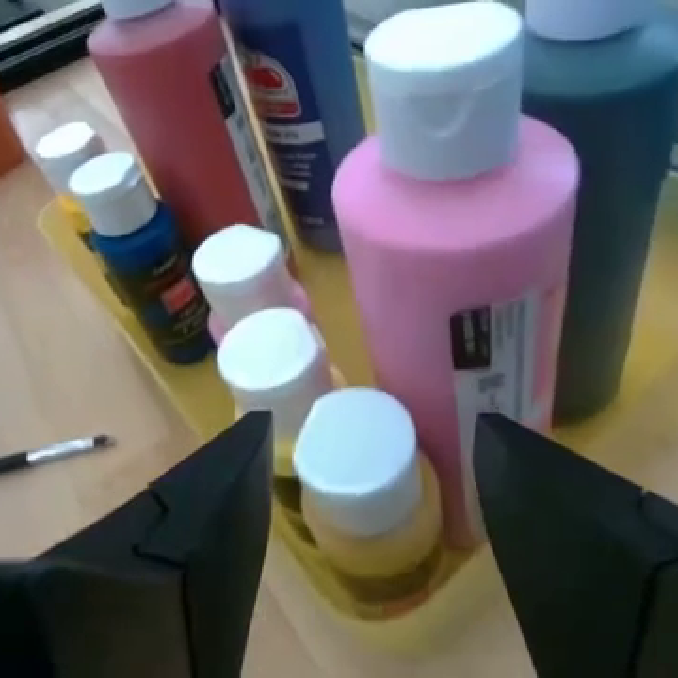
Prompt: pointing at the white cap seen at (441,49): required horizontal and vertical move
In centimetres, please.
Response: right: 0.9, then up: 6.4

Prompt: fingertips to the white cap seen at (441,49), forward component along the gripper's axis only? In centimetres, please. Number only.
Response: 1.4

